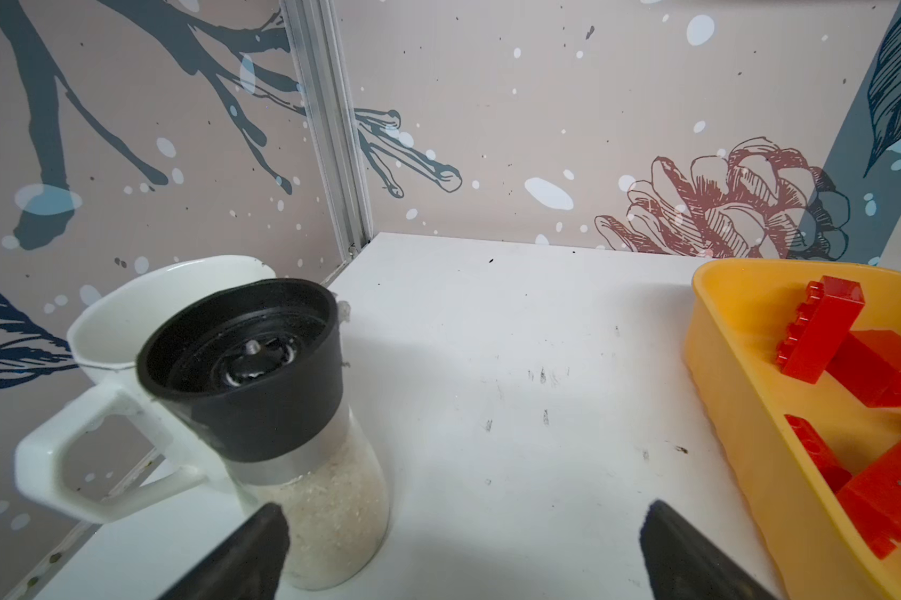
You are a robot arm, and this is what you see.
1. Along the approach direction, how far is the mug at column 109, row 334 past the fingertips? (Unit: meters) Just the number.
0.088
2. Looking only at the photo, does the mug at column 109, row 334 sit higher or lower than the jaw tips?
higher
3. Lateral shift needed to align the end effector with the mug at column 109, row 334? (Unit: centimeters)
16.5 to the left
